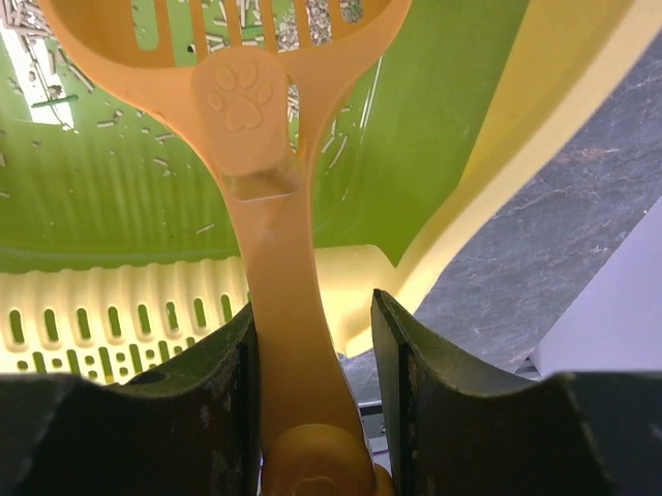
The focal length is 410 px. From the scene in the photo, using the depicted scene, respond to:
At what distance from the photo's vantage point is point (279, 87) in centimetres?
8.3

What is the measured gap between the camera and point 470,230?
14.4cm

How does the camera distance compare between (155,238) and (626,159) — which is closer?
(155,238)

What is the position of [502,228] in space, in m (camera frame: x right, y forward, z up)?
(0.140, 0.326, 0.016)

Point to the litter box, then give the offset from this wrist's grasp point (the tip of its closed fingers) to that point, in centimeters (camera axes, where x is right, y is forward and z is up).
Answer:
[538, 134], offset (5.5, -4.8, 4.7)

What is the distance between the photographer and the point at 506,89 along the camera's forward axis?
0.461 ft

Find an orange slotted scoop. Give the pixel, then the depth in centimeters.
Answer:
[248, 103], 8.2 centimeters

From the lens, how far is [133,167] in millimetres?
217

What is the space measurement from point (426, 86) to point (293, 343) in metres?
0.14

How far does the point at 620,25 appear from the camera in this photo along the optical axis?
0.09 metres

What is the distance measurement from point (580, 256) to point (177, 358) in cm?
39.8

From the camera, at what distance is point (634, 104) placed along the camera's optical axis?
10.73 inches

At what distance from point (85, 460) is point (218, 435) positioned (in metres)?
0.03

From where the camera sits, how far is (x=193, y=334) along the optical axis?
0.19 meters

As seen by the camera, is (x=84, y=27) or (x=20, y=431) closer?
(x=20, y=431)

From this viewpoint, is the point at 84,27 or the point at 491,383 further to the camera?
the point at 84,27

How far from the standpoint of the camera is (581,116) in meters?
0.10

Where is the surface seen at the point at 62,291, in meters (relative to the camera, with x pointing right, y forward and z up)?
(-0.111, 0.167, -0.018)

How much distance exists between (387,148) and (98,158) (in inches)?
5.99
